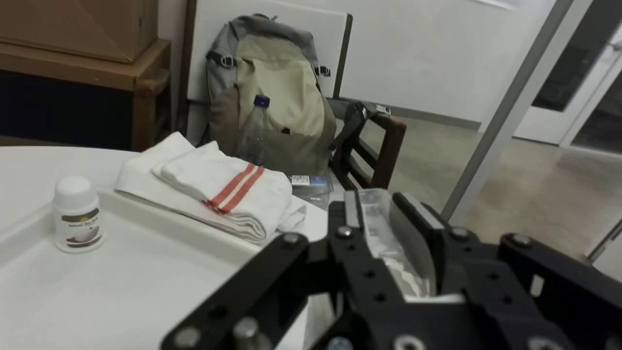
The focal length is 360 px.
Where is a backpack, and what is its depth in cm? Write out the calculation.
Location: (262, 56)
Opposite edges: (208, 92), (322, 96)
Span in the image = √((322 − 208)² + (96 − 92)²) = 114 px
Real span ≈ 27.5 cm
Depth = focal length × real span ÷ span in the image = 360 × 27.5 ÷ 114 = 86.8 cm
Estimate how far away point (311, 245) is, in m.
0.13
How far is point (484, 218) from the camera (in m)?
2.20
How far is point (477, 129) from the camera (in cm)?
143.5
